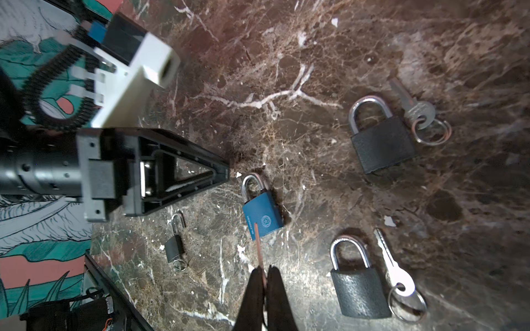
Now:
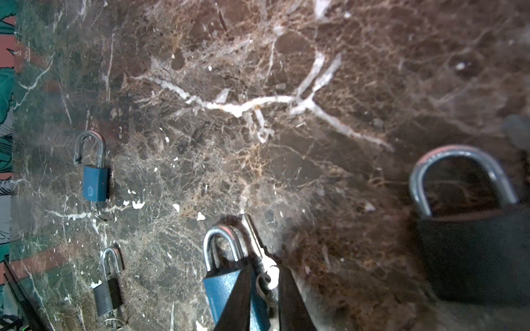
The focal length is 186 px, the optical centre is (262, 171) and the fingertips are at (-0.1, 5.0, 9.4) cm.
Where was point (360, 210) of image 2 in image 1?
[329, 144]
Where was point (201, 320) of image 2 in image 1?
[241, 243]
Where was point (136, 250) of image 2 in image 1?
[194, 211]
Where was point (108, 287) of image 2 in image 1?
[175, 239]
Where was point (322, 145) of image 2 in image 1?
[307, 113]
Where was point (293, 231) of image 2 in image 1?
[294, 166]
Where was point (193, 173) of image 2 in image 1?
[233, 148]
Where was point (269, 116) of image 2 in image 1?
[277, 104]
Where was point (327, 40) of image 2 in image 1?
[306, 57]
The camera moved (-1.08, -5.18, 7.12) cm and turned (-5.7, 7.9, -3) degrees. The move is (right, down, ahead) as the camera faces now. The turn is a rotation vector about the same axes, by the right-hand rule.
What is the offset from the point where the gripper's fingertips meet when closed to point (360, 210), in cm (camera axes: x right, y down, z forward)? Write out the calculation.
Same point in image 1: (329, 144)
Lens distortion: small
With the camera's turn undone = (329, 144) rotated by (5.7, -7.9, 3) degrees = (304, 129)
Parallax in y = 129 − 210 = -81 px
Pixels from centre = 129 − 171 = -42 px
Depth = (focal length × move down − pixels from centre × move ahead) ÷ parallax = (186 × (-5.18) − (-42) × 7.12) ÷ (-81) = (-963.48 − (-299.04)) ÷ (-81) = -664.44 ÷ (-81) = 8.2 cm
Right of the camera = (x − centre x) × depth ÷ focal length = (360 − 262) × 8.2 ÷ 186 = 4.3 cm
Down from the camera = (y − centre y) × depth ÷ focal length = (210 − 171) × 8.2 ÷ 186 = 1.7 cm
From the fingertips = (right, down, depth) − fingertips = (4.3, 1.7, 8.2) − (-0.1, 5.0, 9.4) = (4.4, -3.3, -1.2) cm
Would the fingertips close on that exact spot? no
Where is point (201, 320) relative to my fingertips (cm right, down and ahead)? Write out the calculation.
Same point in image 1: (241, 243)
Lens distortion: small
With the camera's turn undone = (241, 243) rotated by (5.7, -7.9, 3) degrees = (212, 222)
Parallax in y = 222 − 320 = -98 px
Pixels from centre = 222 − 171 = 51 px
Depth = (focal length × move down − pixels from centre × move ahead) ÷ parallax = (186 × (-5.18) − 51 × 7.12) ÷ (-98) = (-963.48 − 363.12) ÷ (-98) = -1326.6 ÷ (-98) = 13.5 cm
Right of the camera ≈ -4.5 cm
Down from the camera ≈ 10.1 cm
From the fingertips = (right, down, depth) − fingertips = (-4.5, 10.1, 13.5) − (-0.1, 5.0, 9.4) = (-4.4, 5.1, 4.1) cm
Would the fingertips close on that exact spot? no
